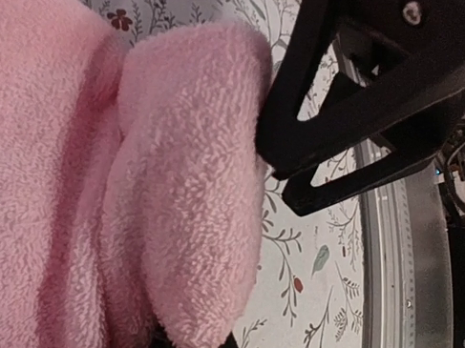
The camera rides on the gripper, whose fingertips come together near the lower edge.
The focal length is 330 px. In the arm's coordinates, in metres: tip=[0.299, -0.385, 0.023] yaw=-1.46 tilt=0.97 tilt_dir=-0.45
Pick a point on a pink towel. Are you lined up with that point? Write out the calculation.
Pink towel: at (76, 176)
Spot straight below the gripper: (166, 330)
Gap right in the image ≈ -0.036 m
Gap up in the image ≈ 0.050 m
Image right, in the arm's axes = (cos(yaw), sin(yaw)) = (cos(-1.46), sin(-1.46)) = (0.111, -0.994)
Image up, in the arm's axes = (-sin(yaw), cos(yaw)) = (0.994, 0.111)
Move = gap right · image right + gap up · image up = -0.036 · (0.111, -0.994) + 0.050 · (0.994, 0.111) = (0.046, 0.041) m
Goal = tip + move = (0.299, -0.385) + (0.046, 0.041) = (0.345, -0.344) m
Length of the move = √(0.046² + 0.041²) = 0.062 m
Lined up (within 0.02 m)? 0.062 ≥ 0.02, so no
